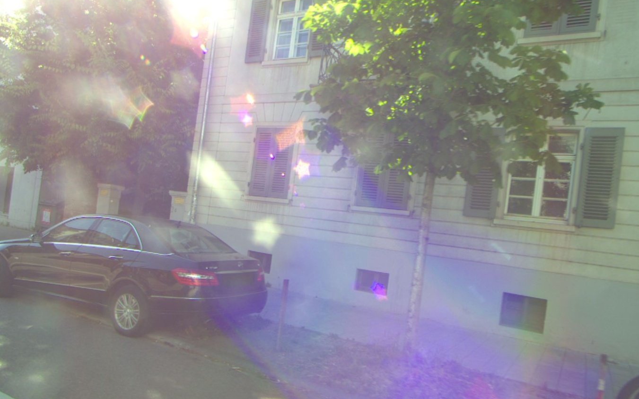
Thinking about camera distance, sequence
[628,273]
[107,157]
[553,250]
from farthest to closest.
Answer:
[107,157]
[553,250]
[628,273]

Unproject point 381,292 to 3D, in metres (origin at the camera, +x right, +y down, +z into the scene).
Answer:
(1.34, 1.93, 9.91)

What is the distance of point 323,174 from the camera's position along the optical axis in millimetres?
10833

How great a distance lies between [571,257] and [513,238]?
101cm

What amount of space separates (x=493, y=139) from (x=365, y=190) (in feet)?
19.2

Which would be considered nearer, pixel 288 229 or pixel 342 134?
pixel 342 134

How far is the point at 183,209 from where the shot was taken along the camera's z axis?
1301cm

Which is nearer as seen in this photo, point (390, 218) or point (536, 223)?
point (536, 223)

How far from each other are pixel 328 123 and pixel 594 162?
17.1 ft

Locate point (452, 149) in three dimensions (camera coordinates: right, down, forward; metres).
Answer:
(1.52, -0.54, 5.38)

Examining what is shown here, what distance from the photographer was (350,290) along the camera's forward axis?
1007 cm

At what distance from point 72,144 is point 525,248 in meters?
12.1

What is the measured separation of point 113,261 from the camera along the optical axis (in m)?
6.00

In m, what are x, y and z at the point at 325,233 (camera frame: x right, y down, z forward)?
(0.14, 0.76, 10.60)

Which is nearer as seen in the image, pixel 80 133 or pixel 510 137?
pixel 510 137

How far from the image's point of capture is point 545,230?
834cm

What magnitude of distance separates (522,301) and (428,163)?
499 cm

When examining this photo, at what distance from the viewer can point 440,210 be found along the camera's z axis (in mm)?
9368

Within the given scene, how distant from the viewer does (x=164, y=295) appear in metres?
5.58

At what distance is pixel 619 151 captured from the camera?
26.1ft

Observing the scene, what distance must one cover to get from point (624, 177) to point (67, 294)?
29.2 ft

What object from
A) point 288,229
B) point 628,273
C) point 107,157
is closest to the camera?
point 628,273

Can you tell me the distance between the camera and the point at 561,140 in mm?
4265
